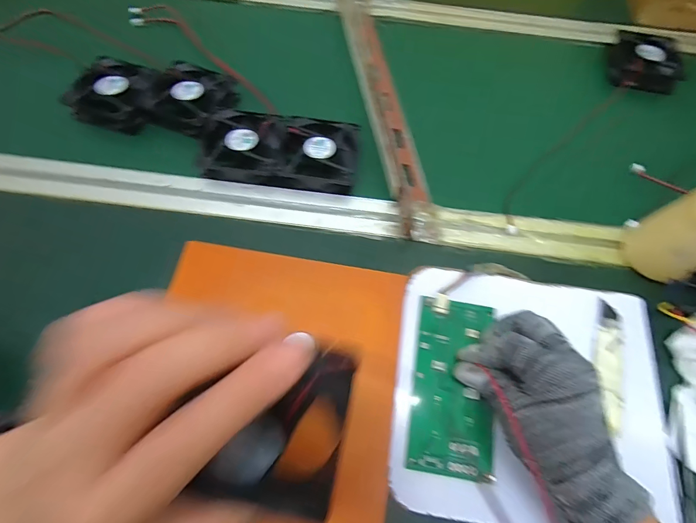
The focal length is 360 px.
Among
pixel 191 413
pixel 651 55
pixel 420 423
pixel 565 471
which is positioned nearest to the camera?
pixel 191 413

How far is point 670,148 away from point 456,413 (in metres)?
0.411

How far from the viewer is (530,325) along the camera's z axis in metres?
0.255

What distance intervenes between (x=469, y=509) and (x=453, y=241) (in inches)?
8.90

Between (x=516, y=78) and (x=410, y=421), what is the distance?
0.482 metres

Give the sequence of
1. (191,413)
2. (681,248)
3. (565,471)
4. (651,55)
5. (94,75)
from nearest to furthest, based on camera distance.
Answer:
(191,413) < (565,471) < (681,248) < (94,75) < (651,55)

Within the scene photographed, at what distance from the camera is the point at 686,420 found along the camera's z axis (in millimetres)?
292

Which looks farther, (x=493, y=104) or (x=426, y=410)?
(x=493, y=104)

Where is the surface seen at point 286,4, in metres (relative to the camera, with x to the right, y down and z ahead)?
(-0.087, -0.360, 0.504)

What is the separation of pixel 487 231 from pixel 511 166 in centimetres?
21.8

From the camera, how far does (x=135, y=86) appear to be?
16.04 inches

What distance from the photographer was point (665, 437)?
28.2 cm

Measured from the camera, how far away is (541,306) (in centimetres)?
32.0

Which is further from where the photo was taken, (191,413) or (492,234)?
(492,234)

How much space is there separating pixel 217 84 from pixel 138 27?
0.597ft

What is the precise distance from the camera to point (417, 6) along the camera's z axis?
0.513 meters

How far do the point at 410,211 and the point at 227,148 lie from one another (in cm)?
20.0

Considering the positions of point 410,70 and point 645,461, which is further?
point 410,70

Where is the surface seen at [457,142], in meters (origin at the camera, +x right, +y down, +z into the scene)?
(0.165, -0.179, 0.542)

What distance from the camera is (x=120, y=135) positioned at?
406 millimetres

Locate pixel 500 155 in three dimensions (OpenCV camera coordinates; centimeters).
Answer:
(22.6, -15.8, 53.3)

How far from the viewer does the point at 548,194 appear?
0.485 meters

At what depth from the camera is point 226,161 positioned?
37.0 cm
